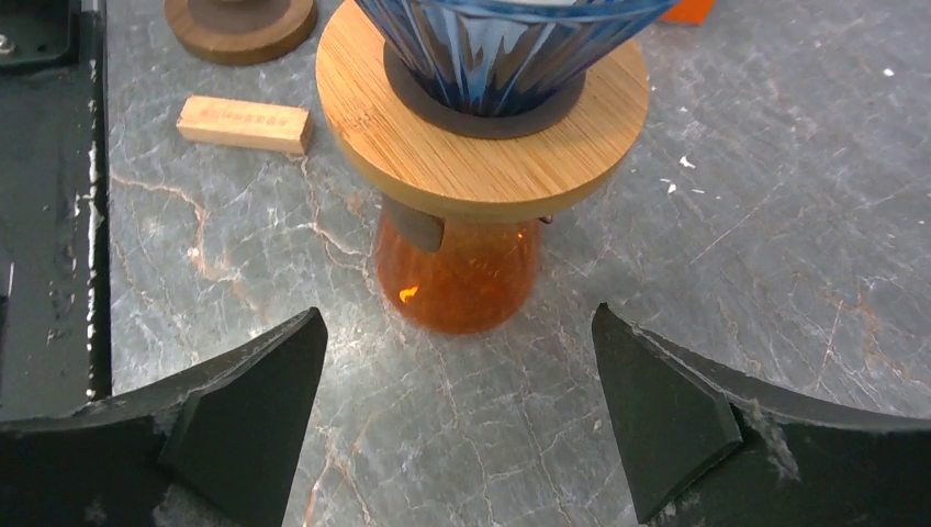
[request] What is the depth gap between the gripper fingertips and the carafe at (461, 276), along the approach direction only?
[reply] 2.0 inches or so.
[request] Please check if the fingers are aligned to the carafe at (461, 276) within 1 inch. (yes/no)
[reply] no
